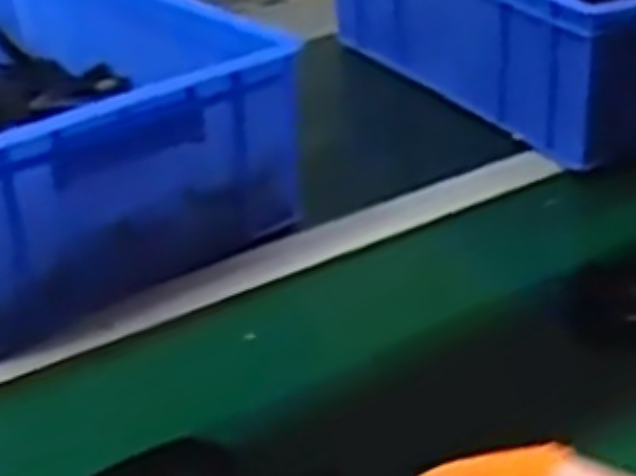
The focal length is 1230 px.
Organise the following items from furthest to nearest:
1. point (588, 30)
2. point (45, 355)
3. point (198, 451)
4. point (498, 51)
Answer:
point (498, 51) > point (588, 30) > point (45, 355) > point (198, 451)

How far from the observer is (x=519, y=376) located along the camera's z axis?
86.5cm

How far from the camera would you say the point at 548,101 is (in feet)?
3.347

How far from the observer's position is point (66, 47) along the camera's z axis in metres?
1.100

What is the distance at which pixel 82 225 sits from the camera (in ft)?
2.728

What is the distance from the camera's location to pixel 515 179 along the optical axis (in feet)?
3.275

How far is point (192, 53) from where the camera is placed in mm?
1001

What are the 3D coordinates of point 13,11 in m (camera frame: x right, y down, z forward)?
(-0.264, -0.197, 1.132)

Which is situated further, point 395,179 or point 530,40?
point 395,179

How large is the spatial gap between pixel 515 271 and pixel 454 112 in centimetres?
24.7

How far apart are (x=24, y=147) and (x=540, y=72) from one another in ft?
1.455

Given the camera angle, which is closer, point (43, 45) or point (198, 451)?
point (198, 451)

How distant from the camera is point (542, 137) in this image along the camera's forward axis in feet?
3.392

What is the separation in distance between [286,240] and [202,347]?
13.2 cm

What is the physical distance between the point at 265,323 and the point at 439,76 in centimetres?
38.1

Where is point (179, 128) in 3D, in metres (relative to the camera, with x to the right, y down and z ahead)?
(-0.091, -0.072, 0.846)

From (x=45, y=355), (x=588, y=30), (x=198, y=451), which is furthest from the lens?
(x=588, y=30)

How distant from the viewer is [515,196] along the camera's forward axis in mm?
1003

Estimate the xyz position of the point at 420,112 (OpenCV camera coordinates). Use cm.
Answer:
(10.2, -12.4, 121.4)

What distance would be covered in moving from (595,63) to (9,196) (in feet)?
1.510

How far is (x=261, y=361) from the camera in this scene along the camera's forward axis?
832 millimetres

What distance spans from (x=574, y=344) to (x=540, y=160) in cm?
22.2

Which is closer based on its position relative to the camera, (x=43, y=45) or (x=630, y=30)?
(x=630, y=30)
